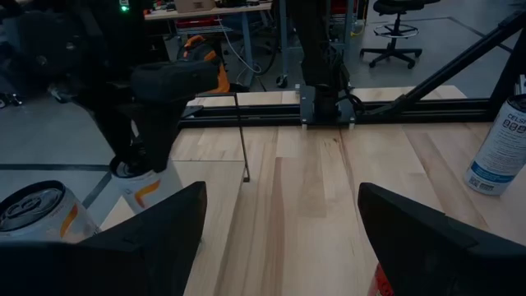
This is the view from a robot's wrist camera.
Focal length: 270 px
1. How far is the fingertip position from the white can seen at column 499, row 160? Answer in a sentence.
Measured at the fingertips, my distance to the white can seen at column 499, row 160 is 16.9 inches.
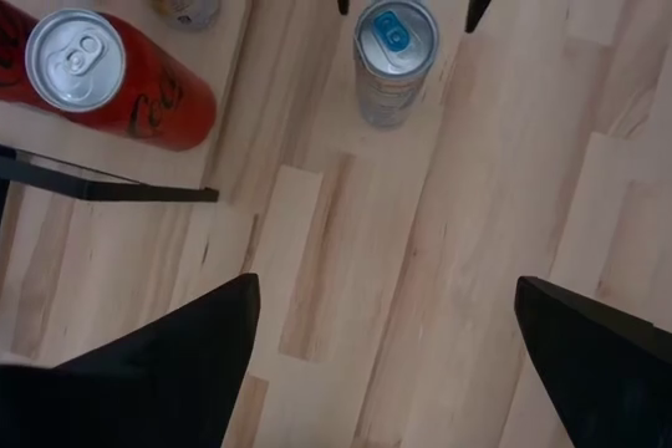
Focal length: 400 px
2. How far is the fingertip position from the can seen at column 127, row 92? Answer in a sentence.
Measured at the fingertips, my distance to the can seen at column 127, row 92 is 7.7 inches.
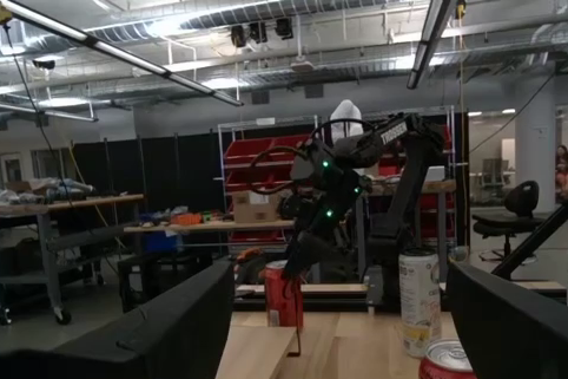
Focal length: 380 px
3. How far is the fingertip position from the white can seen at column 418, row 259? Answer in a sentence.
Measured at the fingertips, my distance to the white can seen at column 418, row 259 is 17.7 inches.
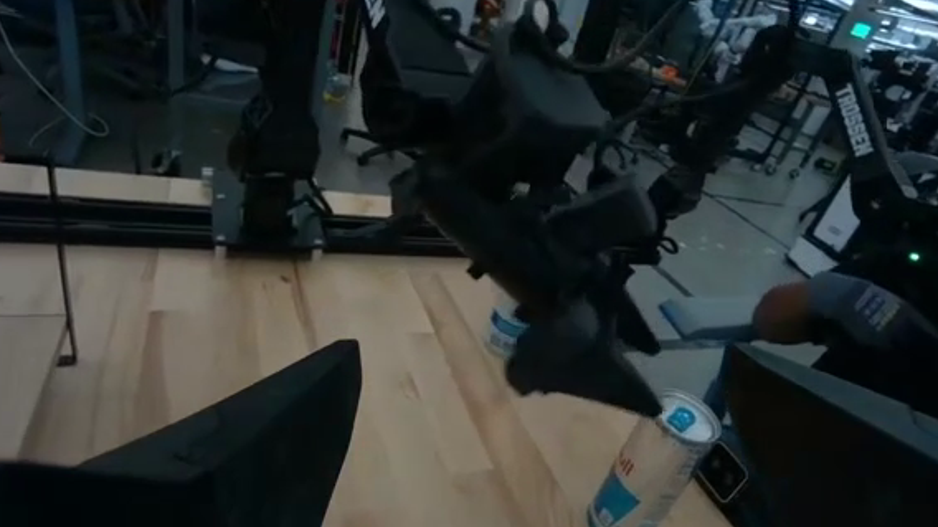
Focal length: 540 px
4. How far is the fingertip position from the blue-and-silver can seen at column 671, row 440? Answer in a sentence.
Measured at the fingertips, my distance to the blue-and-silver can seen at column 671, row 440 is 11.9 inches.
